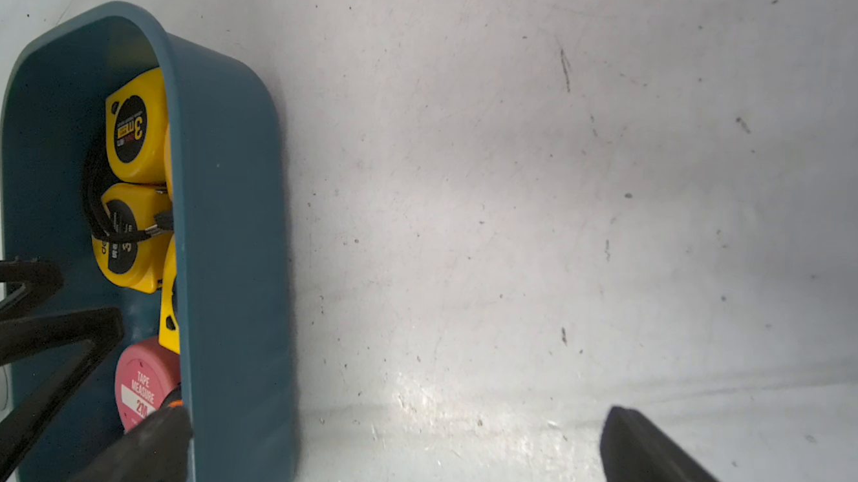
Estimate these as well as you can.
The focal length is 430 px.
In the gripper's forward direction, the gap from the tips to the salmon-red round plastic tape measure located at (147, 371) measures 108 millimeters.
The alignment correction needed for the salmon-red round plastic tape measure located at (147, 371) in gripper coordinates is 138 millimeters left and 105 millimeters down.
